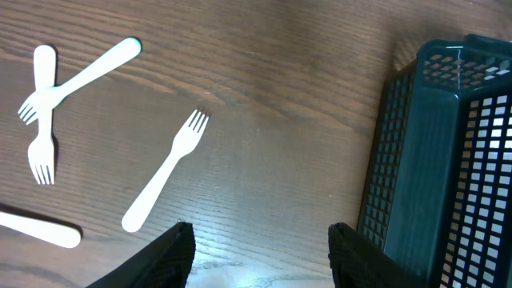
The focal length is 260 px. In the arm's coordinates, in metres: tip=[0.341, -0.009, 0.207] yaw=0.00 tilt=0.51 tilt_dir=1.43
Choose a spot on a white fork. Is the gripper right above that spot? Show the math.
White fork: pixel (189, 134)
Where the gripper would land: (242, 180)
Error right in the image ≈ -0.064 m
Error up in the image ≈ 0.055 m
Image right, in the arm's axes = (cos(yaw), sin(yaw)) = (cos(0.00), sin(0.00)) = (1.000, 0.000)
Image up, in the arm's axes = (-sin(yaw), cos(yaw)) = (0.000, 1.000)
Move = error right · image right + error up · image up = -0.064 · (1.000, 0.000) + 0.055 · (0.000, 1.000) = (-0.064, 0.055) m
Goal = tip + move = (0.341, -0.009) + (-0.064, 0.055) = (0.277, 0.046) m
Distance to move = √((-0.064)² + 0.055²) = 0.084 m
Lined up (within 0.02 m)? 0.084 ≥ 0.02, so no
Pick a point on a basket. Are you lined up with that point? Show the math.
Basket: pixel (434, 217)
Where the gripper would land: (242, 180)
Error right in the image ≈ 0.238 m
Error up in the image ≈ -0.044 m
Image right, in the arm's axes = (cos(yaw), sin(yaw)) = (cos(0.00), sin(0.00)) = (1.000, 0.000)
Image up, in the arm's axes = (-sin(yaw), cos(yaw)) = (0.000, 1.000)
Move = error right · image right + error up · image up = 0.238 · (1.000, 0.000) + (-0.044) · (0.000, 1.000) = (0.238, -0.044) m
Goal = tip + move = (0.341, -0.009) + (0.238, -0.044) = (0.579, -0.053) m
Distance to move = √(0.238² + (-0.044)²) = 0.242 m
Lined up (within 0.02 m)? 0.242 ≥ 0.02, so no
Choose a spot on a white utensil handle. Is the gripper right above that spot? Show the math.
White utensil handle: pixel (139, 210)
Where the gripper would land: (242, 180)
Error right in the image ≈ -0.120 m
Error up in the image ≈ -0.034 m
Image right, in the arm's axes = (cos(yaw), sin(yaw)) = (cos(0.00), sin(0.00)) = (1.000, 0.000)
Image up, in the arm's axes = (-sin(yaw), cos(yaw)) = (0.000, 1.000)
Move = error right · image right + error up · image up = -0.120 · (1.000, 0.000) + (-0.034) · (0.000, 1.000) = (-0.120, -0.034) m
Goal = tip + move = (0.341, -0.009) + (-0.120, -0.034) = (0.221, -0.043) m
Distance to move = √((-0.120)² + (-0.034)²) = 0.125 m
Lined up (within 0.02 m)? 0.125 ≥ 0.02, so no
